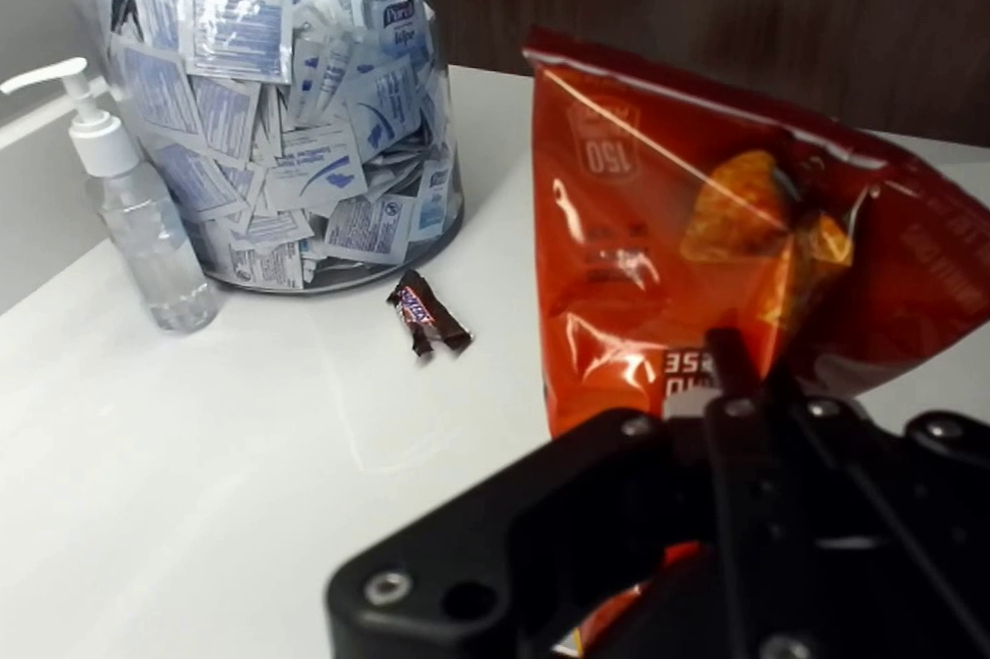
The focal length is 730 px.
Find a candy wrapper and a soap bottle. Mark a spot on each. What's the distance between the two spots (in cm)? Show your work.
Candy wrapper: at (426, 317), depth ≈ 49.0 cm
Soap bottle: at (157, 231), depth ≈ 45.8 cm
Offset in the image plane ≈ 16.9 cm
Depth offset = 49.0 − 45.8 = 3.2 cm
Straight-line distance = √(offset in the image plane² + depth offset²) = √(16.9² + 3.2²) = 17.2 cm
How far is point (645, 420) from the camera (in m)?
0.12
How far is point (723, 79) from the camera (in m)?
0.77
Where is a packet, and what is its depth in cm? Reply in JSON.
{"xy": [597, 239], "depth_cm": 17.1}
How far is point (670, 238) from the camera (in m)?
0.16
